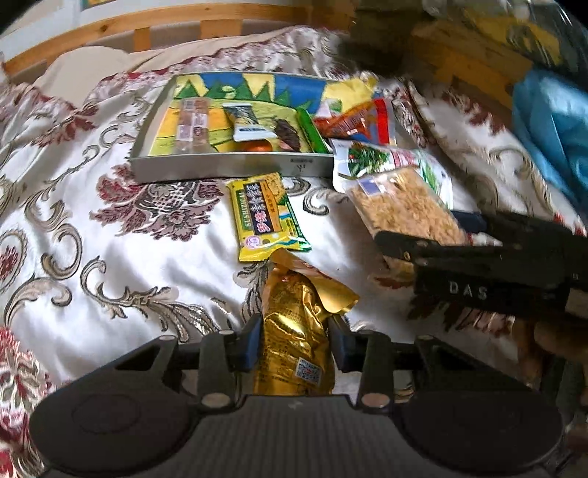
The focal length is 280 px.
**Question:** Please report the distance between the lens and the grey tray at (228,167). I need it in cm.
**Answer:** Close to 26.7 centimeters.

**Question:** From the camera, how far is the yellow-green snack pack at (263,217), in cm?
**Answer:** Looks like 23.3 centimeters.

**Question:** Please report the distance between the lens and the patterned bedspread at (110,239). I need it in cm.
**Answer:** Around 21.2 centimeters.

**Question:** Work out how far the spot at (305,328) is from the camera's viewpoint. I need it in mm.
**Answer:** Its depth is about 141 millimeters.

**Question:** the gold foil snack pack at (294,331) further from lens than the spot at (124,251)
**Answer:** no

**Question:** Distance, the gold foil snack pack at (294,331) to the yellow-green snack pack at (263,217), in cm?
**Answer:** 12.1 centimeters or so.

